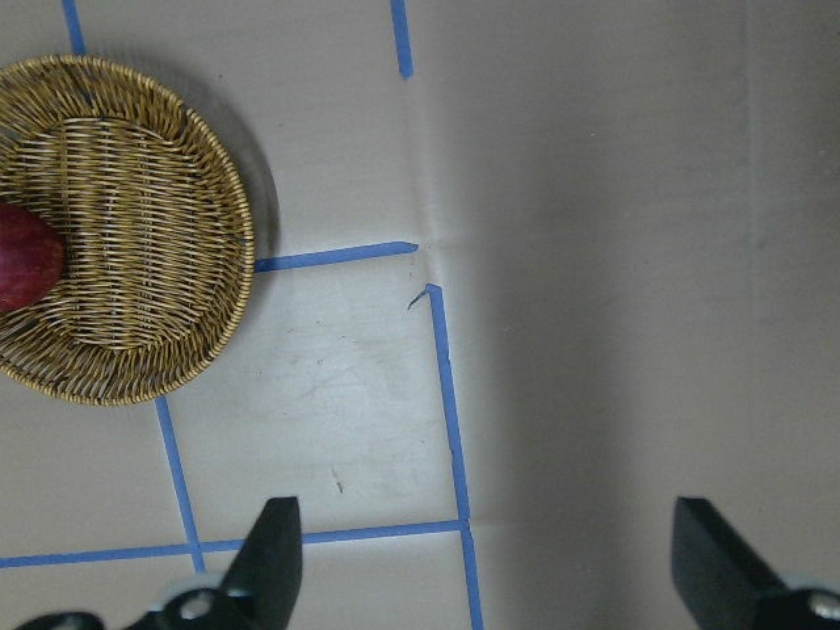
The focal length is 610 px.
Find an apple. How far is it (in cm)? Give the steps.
Location: (30, 243)
Edge pixels: (32, 213), (32, 303)
Size in the image = 303 - 213 = 90 px
Actual size ≈ 6.5 cm
Depth = focal length × actual size / size in the image = 610 × 6.5 / 90 = 44.1 cm
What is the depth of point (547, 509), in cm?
51.1
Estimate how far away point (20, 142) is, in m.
0.46
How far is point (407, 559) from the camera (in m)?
0.53
